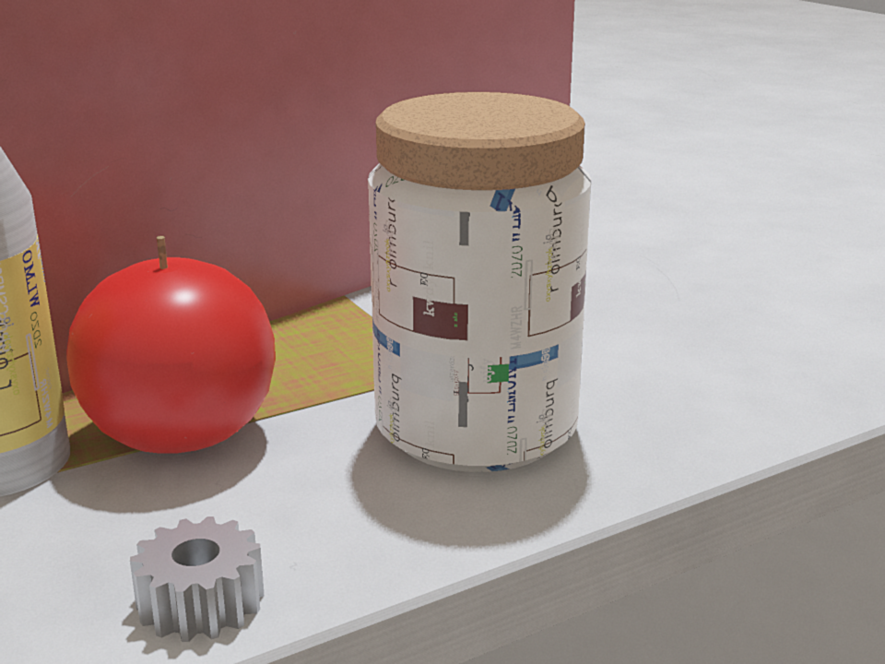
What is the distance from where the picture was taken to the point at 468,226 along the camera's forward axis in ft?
1.08

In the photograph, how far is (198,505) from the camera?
0.35m

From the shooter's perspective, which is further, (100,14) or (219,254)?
(219,254)

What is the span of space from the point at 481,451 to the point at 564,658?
1211 mm

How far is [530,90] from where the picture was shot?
1.812 feet

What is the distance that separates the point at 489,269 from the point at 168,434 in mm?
113

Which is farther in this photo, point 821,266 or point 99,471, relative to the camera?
point 821,266

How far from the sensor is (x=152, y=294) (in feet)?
1.16

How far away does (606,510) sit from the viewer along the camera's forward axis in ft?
1.15

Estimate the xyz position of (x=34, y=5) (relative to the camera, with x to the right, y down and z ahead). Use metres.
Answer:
(-0.132, -0.105, 0.371)

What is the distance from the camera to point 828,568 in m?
1.68

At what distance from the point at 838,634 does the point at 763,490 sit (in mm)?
1293

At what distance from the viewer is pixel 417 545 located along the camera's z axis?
0.33m

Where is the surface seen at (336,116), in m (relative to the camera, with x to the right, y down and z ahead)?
(-0.044, -0.089, 0.472)

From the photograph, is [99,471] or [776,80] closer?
[99,471]

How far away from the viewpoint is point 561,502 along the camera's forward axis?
1.166 ft

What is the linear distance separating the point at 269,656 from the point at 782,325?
0.28 metres
